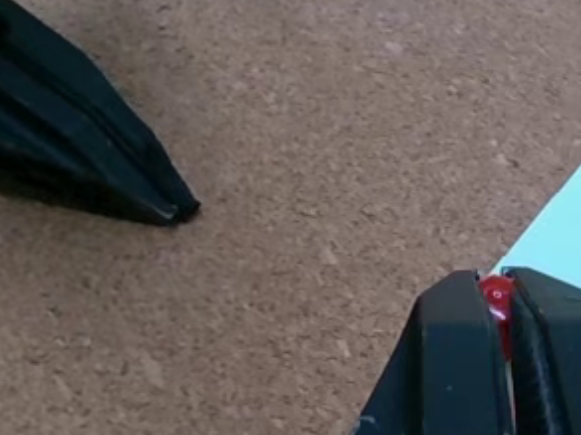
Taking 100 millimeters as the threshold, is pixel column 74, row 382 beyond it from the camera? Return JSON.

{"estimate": true}

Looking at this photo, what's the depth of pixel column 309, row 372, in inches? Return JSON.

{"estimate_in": 6.8}

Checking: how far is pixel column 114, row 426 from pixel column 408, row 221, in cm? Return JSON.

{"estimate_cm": 8.6}

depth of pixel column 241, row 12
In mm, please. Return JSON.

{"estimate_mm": 249}

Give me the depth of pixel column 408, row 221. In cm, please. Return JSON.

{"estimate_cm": 20.0}

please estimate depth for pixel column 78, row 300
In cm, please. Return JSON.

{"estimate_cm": 18.0}

